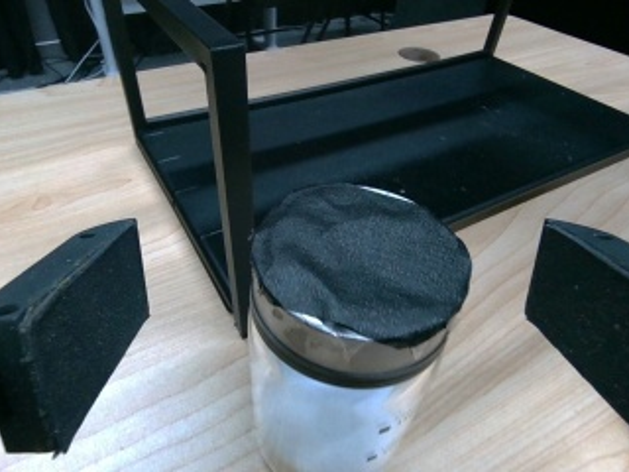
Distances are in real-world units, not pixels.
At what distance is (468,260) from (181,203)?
0.197 meters

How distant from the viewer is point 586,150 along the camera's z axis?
335 millimetres

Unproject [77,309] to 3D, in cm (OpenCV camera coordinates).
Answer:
(-4.1, 1.3, 7.2)

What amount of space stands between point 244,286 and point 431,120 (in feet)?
0.815

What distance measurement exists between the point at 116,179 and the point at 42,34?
2.118m

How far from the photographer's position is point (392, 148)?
0.322 m

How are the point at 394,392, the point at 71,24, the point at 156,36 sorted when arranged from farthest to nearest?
the point at 156,36 → the point at 71,24 → the point at 394,392

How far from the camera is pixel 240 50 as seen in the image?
116 mm

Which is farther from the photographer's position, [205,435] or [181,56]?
[181,56]

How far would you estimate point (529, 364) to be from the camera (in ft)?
0.686

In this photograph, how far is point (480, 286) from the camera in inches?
9.60

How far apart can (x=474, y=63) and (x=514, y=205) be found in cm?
23.1

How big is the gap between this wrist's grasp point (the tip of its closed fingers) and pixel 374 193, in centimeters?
2.4

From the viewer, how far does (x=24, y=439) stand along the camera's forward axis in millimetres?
66

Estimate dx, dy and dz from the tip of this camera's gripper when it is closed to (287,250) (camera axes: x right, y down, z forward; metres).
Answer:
(-0.014, -0.003, -0.007)

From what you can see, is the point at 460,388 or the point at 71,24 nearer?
the point at 460,388

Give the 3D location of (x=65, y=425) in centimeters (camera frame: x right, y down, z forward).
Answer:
(-4.2, 3.2, 6.9)

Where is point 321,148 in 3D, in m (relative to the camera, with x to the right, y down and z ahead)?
(0.005, -0.065, 0.317)

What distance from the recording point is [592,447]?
182 mm

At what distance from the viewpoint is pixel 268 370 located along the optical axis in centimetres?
11.6

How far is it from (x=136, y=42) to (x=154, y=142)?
81.69 inches

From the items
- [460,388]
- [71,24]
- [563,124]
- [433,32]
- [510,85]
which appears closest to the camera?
[460,388]

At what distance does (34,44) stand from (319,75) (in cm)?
195.7

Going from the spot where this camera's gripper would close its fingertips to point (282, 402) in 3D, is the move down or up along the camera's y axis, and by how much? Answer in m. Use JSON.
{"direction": "down", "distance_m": 0.040}

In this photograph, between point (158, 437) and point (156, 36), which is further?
point (156, 36)

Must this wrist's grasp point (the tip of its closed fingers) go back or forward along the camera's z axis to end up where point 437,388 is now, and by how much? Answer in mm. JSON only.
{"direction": "forward", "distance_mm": 84}

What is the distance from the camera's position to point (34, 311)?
0.062 m
